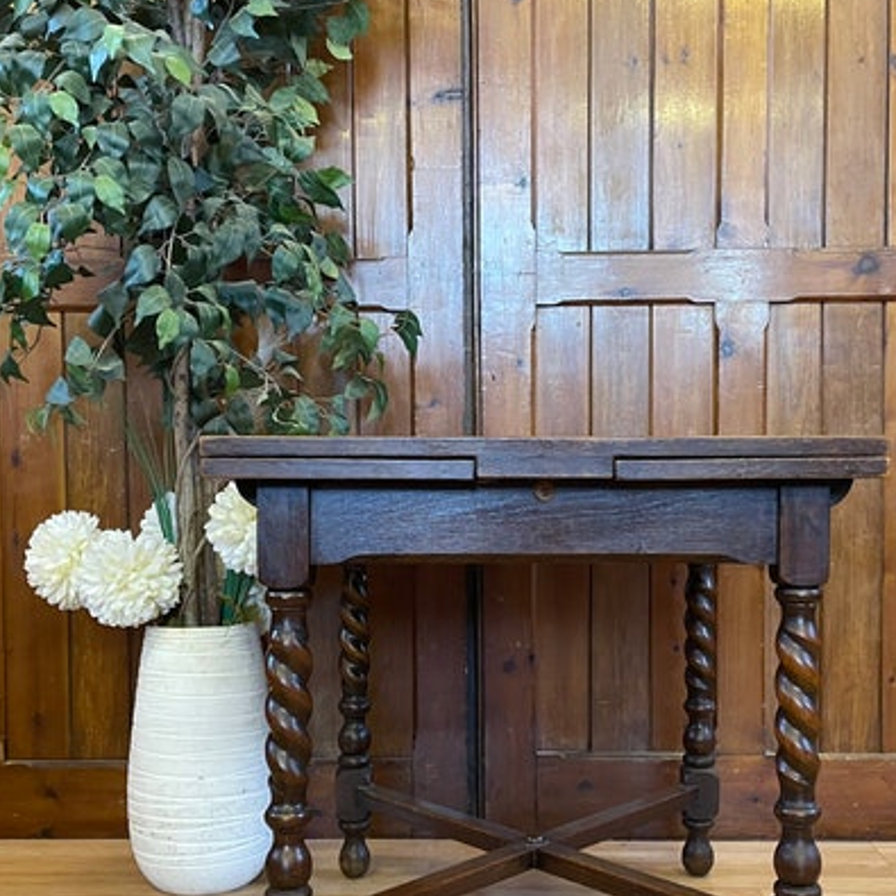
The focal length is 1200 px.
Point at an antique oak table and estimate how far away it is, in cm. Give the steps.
Pixel: (543, 525)
Edge pixels: (271, 674), (815, 654)
Size in the image = √((815 - 271)² + (674 - 654)²) = 544 px
Physical size ≈ 65.9 cm
Depth = focal length · physical size / size in the image = 1200 · 65.9 / 544 = 145.4 cm
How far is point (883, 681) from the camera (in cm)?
220.1
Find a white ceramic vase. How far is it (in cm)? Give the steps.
Pixel: (198, 761)
Edge pixels: (196, 894), (200, 627)
Size in the image = √((200 - 196)² + (894 - 627)²) = 267 px
Physical size ≈ 42.5 cm
Depth = focal length · physical size / size in the image = 1200 · 42.5 / 267 = 191.0 cm
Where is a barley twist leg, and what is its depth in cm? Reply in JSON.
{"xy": [797, 831], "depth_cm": 144.8}
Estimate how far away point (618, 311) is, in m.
2.172
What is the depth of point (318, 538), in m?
1.448
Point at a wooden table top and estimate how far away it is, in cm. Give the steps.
Pixel: (543, 457)
Edge pixels: (203, 457), (883, 457)
Size in the image = 883 - 203 = 680 px
Physical size ≈ 80.7 cm
Depth = focal length · physical size / size in the image = 1200 · 80.7 / 680 = 142.4 cm
